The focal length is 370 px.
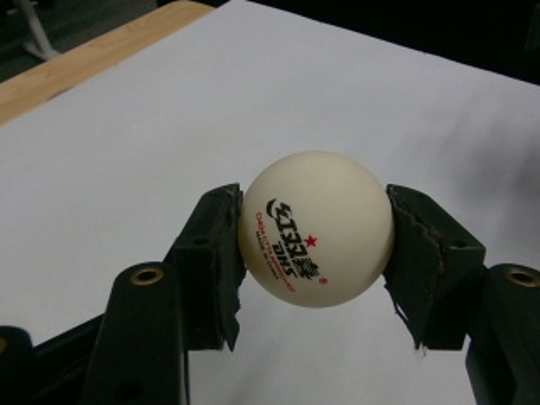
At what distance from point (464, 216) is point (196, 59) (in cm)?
28.7

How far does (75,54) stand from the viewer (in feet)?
1.363

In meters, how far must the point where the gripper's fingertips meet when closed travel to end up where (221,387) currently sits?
0.108

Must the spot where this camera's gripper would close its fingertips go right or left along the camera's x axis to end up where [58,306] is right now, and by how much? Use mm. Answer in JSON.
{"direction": "left", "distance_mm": 128}

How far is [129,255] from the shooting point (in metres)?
0.223

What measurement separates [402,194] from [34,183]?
26.5cm

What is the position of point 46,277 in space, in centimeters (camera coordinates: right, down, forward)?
(-12.8, 4.3, 21.2)

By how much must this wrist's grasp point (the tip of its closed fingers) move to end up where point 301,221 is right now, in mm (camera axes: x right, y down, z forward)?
(-6, -4, -42)

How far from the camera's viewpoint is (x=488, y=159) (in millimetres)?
284

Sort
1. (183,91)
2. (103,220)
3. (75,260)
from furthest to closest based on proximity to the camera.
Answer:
(183,91), (103,220), (75,260)

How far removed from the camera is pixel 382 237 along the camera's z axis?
74 mm

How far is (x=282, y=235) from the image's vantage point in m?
0.073

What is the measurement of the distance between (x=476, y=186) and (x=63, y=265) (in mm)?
282

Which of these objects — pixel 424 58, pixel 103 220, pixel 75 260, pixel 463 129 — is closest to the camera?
pixel 75 260

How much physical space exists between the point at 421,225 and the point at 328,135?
236mm

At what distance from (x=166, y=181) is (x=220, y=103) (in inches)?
3.89

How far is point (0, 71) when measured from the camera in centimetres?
149.2

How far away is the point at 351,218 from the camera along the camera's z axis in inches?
2.78

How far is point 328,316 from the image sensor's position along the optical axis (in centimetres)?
20.0

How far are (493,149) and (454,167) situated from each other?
45 millimetres

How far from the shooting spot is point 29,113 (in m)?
0.311

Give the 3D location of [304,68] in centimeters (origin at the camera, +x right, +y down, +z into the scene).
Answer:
(3.5, -13.4, 36.4)

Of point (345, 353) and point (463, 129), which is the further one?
point (463, 129)

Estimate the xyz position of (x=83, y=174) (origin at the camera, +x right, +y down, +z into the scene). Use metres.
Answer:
(-0.134, -0.020, 0.266)

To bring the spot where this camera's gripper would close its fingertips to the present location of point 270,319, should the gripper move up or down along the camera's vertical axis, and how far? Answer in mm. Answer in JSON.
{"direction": "down", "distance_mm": 56}

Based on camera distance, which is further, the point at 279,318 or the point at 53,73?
the point at 53,73

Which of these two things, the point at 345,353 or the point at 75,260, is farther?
the point at 75,260
